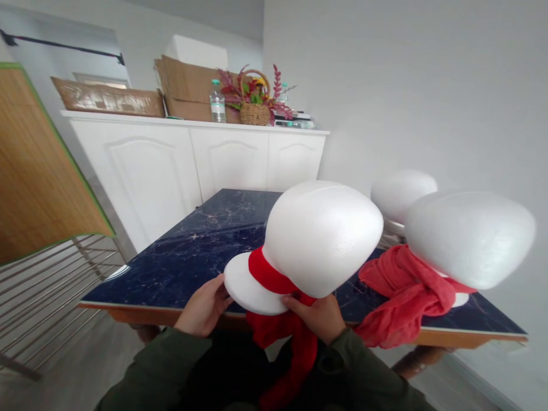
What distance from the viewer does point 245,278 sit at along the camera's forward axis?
0.984 ft

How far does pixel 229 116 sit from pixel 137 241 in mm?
1063

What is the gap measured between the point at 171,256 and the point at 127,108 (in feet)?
2.551

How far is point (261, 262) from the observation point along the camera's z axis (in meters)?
0.319

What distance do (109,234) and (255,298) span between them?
105.0 cm

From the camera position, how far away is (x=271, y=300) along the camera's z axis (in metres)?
0.290

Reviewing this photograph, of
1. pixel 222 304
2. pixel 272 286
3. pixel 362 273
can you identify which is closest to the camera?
pixel 272 286

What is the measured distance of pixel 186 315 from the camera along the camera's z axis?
0.271m

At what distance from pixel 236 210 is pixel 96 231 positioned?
0.752 m

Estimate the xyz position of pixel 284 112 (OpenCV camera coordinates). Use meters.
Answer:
(0.061, -0.675, 1.052)

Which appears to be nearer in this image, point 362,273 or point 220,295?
point 220,295

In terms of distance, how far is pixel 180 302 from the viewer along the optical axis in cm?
34.9

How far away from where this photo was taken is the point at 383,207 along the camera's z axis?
0.576 m

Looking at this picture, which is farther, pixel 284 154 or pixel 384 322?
pixel 284 154

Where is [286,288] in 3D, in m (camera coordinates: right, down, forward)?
(0.021, 0.184, 0.304)

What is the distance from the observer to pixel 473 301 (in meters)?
0.374

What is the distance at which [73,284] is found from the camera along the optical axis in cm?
114.5

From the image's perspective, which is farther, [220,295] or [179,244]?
[179,244]

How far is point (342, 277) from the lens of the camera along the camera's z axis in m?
0.247

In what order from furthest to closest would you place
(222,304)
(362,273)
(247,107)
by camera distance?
(247,107) > (362,273) > (222,304)

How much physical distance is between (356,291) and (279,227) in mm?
287

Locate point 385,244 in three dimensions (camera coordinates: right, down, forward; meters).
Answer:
(0.336, 0.155, 0.545)

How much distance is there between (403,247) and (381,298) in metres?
0.153
